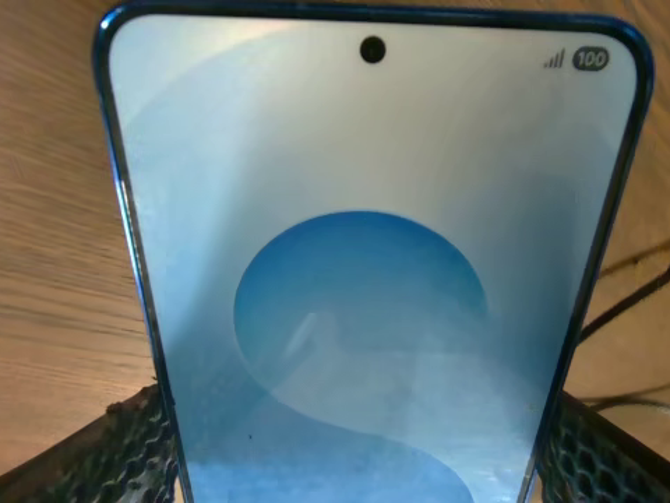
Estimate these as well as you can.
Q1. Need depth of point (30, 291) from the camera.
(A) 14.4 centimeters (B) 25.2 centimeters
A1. A

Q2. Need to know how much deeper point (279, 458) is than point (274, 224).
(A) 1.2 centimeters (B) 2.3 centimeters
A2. B

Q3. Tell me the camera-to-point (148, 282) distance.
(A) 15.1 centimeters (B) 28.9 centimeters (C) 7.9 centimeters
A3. C

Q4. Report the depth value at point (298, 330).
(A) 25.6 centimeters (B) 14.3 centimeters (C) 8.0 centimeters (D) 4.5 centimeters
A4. C

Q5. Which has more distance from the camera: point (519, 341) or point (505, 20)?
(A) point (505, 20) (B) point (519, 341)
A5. B

